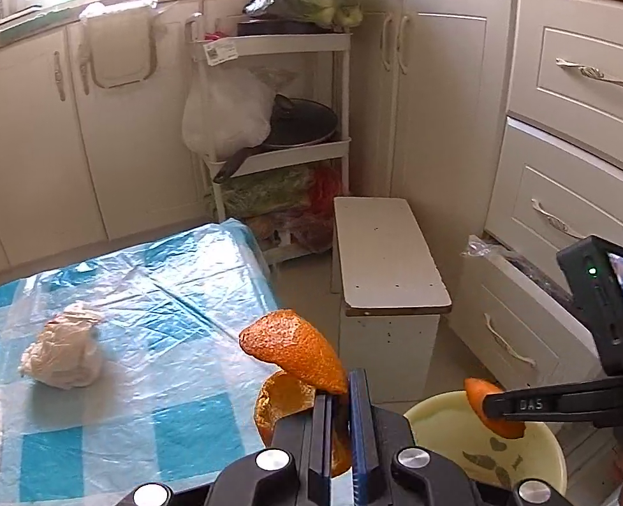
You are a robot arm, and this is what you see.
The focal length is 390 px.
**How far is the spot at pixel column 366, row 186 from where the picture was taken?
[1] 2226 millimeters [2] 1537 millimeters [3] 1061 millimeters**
3

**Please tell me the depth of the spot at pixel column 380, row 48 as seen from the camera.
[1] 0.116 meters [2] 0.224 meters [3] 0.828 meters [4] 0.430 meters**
3

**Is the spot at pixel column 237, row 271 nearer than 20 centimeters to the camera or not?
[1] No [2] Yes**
1

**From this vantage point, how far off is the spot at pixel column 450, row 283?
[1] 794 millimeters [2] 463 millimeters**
1

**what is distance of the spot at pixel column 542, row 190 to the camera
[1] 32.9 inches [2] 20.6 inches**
2

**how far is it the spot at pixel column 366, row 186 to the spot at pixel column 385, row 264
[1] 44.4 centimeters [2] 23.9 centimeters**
1

